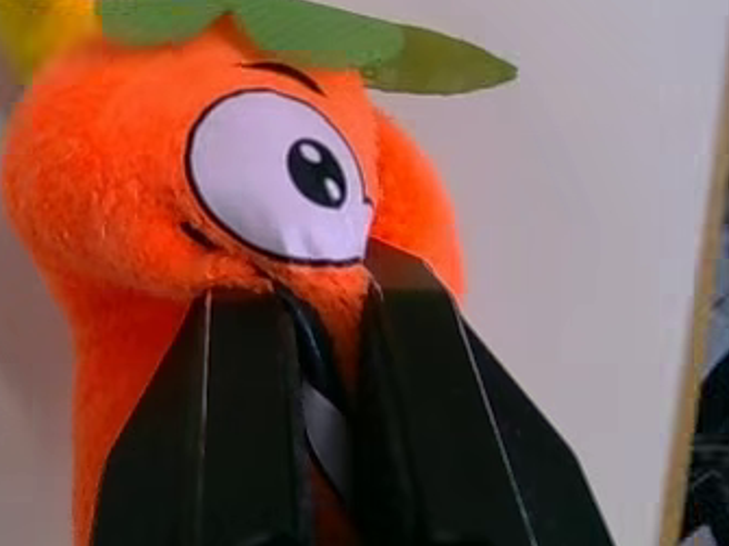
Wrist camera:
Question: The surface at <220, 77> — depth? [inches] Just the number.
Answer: 3.5

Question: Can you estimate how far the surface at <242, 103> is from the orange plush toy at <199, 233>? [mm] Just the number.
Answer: 15

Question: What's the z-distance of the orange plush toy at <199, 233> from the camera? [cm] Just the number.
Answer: 8.2

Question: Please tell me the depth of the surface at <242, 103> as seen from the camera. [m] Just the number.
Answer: 0.087

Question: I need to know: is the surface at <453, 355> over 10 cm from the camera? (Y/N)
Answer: N

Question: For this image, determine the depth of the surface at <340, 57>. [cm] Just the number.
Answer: 10.0

